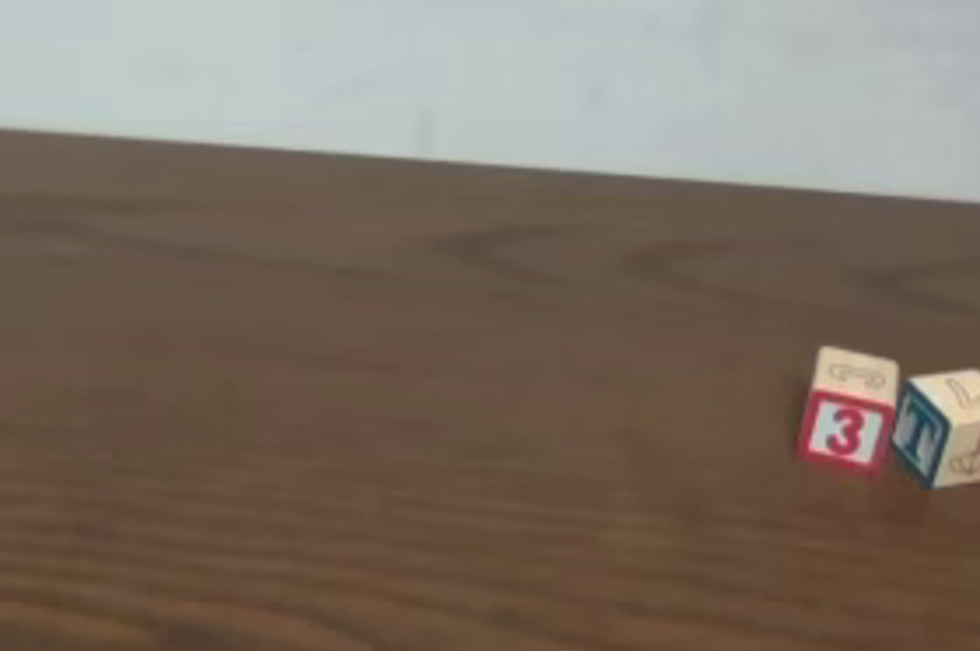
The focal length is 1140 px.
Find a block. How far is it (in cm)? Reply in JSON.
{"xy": [960, 418], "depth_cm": 38.7}
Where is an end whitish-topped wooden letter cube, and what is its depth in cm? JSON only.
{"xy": [852, 386], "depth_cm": 39.5}
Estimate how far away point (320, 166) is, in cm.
59.1
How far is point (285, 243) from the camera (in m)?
0.515
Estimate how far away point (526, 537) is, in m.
0.360
